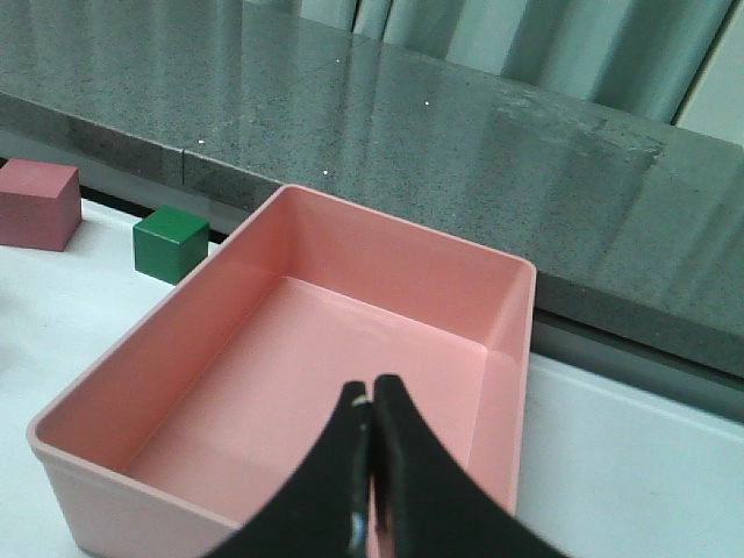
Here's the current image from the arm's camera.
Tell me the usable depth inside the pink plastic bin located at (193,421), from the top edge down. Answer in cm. 9.6
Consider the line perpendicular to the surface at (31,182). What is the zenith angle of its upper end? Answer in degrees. 1
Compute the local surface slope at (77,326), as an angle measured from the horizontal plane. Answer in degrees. 0
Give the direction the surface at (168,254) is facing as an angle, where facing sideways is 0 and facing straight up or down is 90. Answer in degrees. 1
